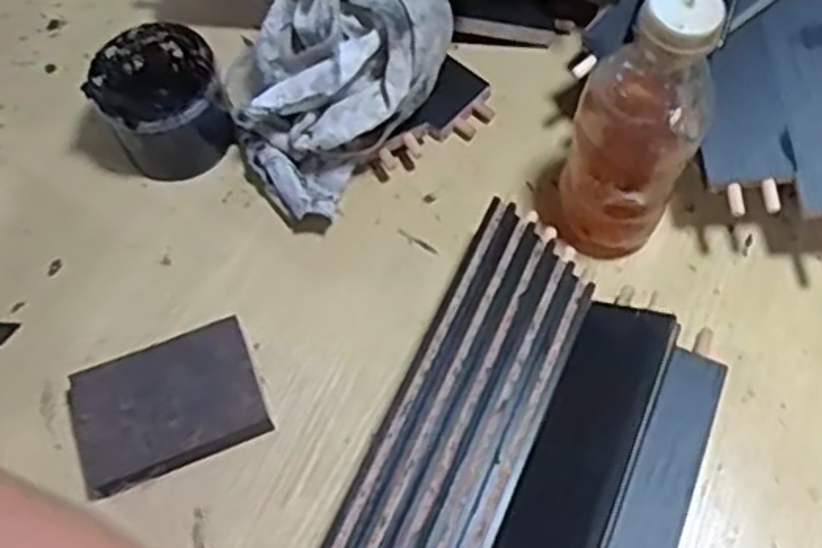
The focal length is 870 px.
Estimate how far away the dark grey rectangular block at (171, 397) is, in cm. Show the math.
Edges: (75, 444), (257, 377)
Physical size ≈ 11.1 cm
Size in pixels = √((257 - 75)² + (444 - 377)²) = 194 px
Depth = focal length · physical size / size in pixels = 870 · 11.1 / 194 = 49.8 cm
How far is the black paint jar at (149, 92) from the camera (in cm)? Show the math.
Edges: (122, 32), (212, 168)
Physical size ≈ 10.9 cm
Size in pixels = √((212 - 122)² + (168 - 32)²) = 163 px
Depth = focal length · physical size / size in pixels = 870 · 10.9 / 163 = 58.2 cm
